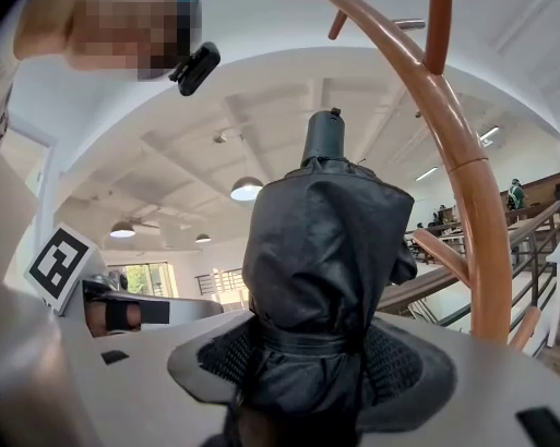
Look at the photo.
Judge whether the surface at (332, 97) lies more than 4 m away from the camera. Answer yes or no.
No
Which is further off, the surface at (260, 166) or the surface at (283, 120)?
As for the surface at (260, 166) and the surface at (283, 120), the farther away is the surface at (260, 166).
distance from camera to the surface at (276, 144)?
The surface at (276, 144) is at a depth of 3.94 m.
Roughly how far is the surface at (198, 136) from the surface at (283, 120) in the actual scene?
Straight-line distance, the surface at (198, 136) to the surface at (283, 120): 1.73 m.
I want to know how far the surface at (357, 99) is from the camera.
From the viewpoint of this photo, the surface at (357, 99) is 2.72 m away.
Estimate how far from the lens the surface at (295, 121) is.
The surface at (295, 121) sits 3.26 m from the camera.
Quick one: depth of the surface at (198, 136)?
The surface at (198, 136) has a depth from the camera of 2.92 m.
